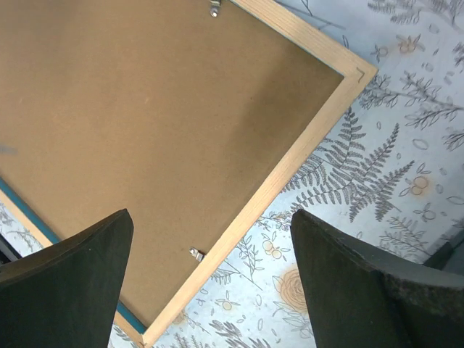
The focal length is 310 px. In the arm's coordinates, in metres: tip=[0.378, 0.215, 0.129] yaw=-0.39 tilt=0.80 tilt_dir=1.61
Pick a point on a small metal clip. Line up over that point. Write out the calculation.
Small metal clip: pixel (195, 253)
Spot straight below the gripper: (265, 181)
Offset right in the image ≈ -0.067 m
Offset up in the image ≈ -0.073 m
Image right, in the arm's axes = (cos(yaw), sin(yaw)) = (cos(-0.39), sin(-0.39)) = (0.925, -0.380)
Image up, in the arm's axes = (-sin(yaw), cos(yaw)) = (0.380, 0.925)
Move = offset right × image right + offset up × image up = -0.067 × (0.925, -0.380) + (-0.073) × (0.380, 0.925) = (-0.090, -0.042) m
Goal = tip + move = (0.378, 0.215) + (-0.090, -0.042) = (0.288, 0.173) m
Length of the move = √((-0.090)² + (-0.042)²) = 0.099 m
Lined up to begin with (within 0.02 m)? 0.099 ≥ 0.02, so no
